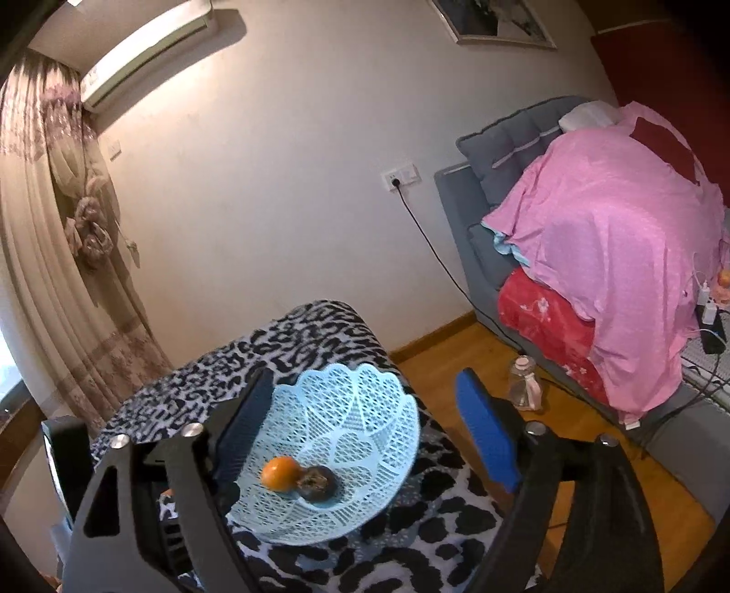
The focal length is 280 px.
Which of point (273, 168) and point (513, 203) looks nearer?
point (513, 203)

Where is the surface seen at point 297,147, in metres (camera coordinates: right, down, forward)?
(-0.296, -0.698, 1.132)

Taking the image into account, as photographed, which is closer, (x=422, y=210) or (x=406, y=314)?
(x=422, y=210)

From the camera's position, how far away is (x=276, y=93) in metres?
1.023

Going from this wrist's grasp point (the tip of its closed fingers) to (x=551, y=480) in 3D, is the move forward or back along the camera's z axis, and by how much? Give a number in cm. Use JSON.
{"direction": "back", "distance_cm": 7.9}

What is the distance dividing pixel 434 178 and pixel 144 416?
4.889 feet

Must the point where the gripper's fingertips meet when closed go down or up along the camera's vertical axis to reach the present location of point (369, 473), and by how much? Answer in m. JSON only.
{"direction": "down", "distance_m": 0.134}

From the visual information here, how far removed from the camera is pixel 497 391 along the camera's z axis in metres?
1.062

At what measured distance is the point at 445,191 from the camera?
4.112ft

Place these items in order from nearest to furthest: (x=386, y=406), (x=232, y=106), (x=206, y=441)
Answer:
(x=206, y=441), (x=386, y=406), (x=232, y=106)

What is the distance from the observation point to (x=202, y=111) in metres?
0.968

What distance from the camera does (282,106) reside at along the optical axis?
105.2 centimetres

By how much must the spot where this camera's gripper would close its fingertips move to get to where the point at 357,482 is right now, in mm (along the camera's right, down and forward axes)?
(-5, 141, 101)

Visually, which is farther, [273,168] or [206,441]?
[273,168]

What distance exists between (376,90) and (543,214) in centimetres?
96.7

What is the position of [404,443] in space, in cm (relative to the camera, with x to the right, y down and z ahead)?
(3.9, 13.2, 23.0)

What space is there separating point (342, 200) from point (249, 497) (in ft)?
4.017

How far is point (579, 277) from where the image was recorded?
26.96 inches

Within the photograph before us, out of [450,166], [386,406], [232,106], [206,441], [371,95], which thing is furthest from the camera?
[450,166]

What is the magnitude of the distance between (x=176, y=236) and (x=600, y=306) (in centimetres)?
169.6

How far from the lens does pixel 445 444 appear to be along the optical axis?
0.802 feet

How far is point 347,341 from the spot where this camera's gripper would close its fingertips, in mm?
343

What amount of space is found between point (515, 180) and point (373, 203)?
0.695m

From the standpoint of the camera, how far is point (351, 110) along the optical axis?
3.677 feet

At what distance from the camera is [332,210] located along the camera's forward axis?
1251 mm

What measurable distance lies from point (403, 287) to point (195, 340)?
1.132 metres

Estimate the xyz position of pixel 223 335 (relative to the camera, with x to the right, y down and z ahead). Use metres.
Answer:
(-0.709, 0.190, 1.315)
